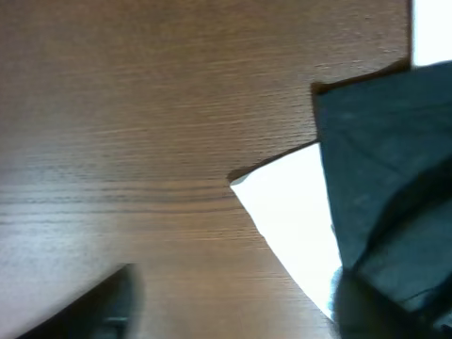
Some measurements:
[request] In the picture from the camera on the wrist, what's the up/down difference between the black cloth near (428, 130) and the gripper's direction line?
[reply] 0.7 inches up.
[request] Which way must you shift to be aligned with the black cloth near (428, 130): left or right?
[reply] Right.
[request] How far must you still advance to be level with the black cloth near (428, 130)?
[reply] 4.1 inches.
